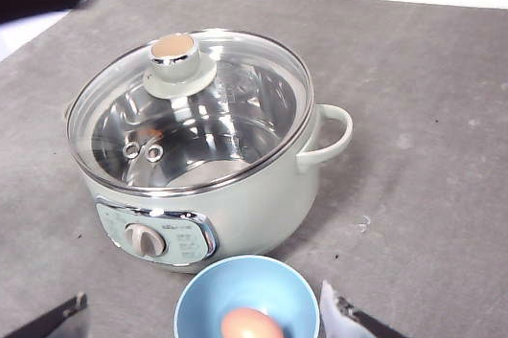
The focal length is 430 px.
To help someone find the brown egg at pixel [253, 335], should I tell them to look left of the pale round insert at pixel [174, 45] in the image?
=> No.
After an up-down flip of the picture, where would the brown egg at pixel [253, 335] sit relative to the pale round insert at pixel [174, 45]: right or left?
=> Right.
